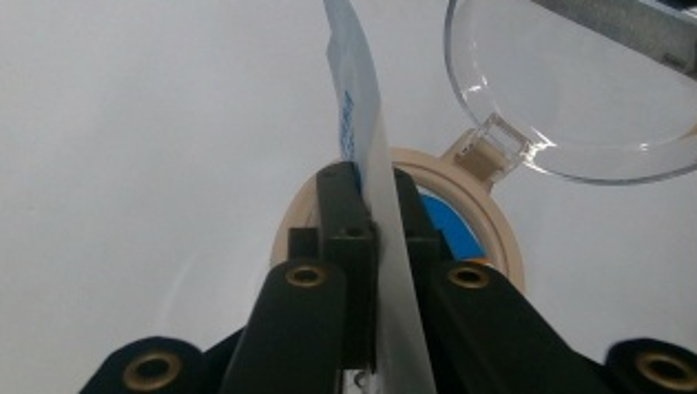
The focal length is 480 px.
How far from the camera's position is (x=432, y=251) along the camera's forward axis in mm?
88

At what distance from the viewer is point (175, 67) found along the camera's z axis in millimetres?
257

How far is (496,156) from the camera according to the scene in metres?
0.161

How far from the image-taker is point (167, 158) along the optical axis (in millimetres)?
237

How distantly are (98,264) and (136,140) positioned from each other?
0.065m

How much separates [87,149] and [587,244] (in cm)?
27.7

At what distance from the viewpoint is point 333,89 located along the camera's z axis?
277mm

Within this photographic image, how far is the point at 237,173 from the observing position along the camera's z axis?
0.798 ft

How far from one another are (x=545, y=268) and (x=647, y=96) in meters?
0.155

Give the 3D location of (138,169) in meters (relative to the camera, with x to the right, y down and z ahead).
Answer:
(-0.104, -0.014, 0.231)

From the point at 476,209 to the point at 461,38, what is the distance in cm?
5.5

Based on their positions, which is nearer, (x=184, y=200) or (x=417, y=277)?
(x=417, y=277)

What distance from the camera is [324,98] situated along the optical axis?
273 millimetres

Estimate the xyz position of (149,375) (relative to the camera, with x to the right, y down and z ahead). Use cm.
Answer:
(-2.6, 2.3, 6.0)

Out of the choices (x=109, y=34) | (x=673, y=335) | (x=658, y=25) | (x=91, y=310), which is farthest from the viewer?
(x=673, y=335)

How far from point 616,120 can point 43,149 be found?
23.8cm

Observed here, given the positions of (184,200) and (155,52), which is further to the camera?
(155,52)

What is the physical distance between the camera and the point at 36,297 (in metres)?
0.199

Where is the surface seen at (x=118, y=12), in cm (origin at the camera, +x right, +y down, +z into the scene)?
(-12.8, -10.2, 26.1)

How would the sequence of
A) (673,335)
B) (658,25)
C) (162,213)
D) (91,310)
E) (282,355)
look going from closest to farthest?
1. (282,355)
2. (658,25)
3. (91,310)
4. (162,213)
5. (673,335)

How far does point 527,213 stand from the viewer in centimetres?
28.1

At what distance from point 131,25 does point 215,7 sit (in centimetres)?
4.8
